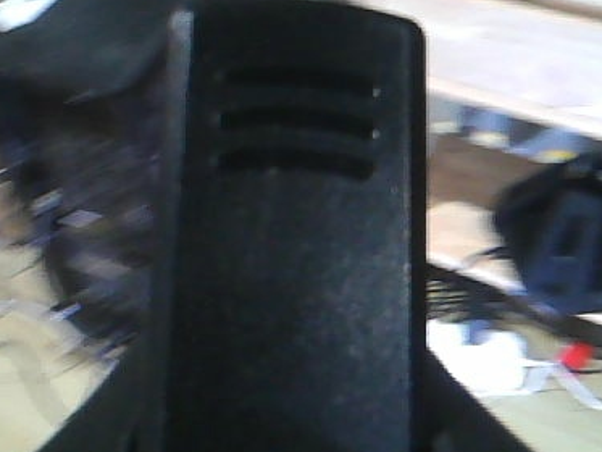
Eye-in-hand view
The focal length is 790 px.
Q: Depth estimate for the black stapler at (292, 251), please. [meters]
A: That's 0.094 m.
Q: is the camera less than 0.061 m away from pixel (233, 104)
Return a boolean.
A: false
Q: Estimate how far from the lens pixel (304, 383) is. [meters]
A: It's 0.092 m away.
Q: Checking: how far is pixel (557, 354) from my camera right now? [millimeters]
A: I'd say 1285 mm.
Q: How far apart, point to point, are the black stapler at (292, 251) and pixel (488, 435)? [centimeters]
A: Somewhere around 3.0 cm.
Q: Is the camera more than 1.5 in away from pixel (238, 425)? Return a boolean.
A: true
